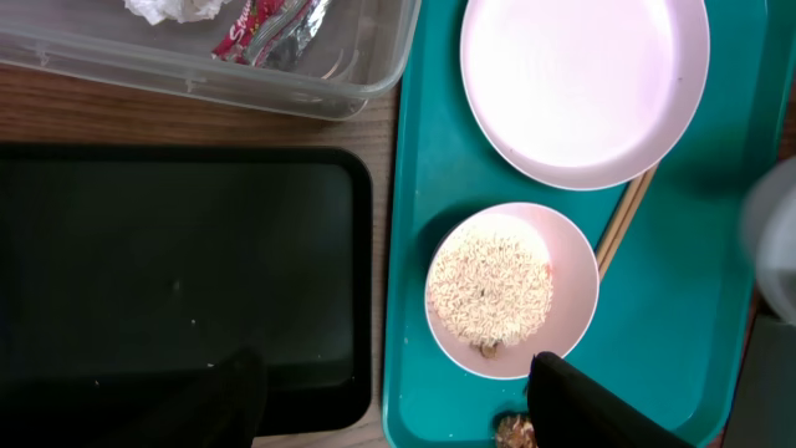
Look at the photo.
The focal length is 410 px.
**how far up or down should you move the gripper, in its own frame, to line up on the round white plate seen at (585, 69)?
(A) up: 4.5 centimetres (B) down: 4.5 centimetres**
A

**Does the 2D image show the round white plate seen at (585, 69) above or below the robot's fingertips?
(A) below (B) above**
B

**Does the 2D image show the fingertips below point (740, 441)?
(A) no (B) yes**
A

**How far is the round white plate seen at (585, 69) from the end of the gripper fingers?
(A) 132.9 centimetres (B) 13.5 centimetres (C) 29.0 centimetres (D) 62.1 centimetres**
C

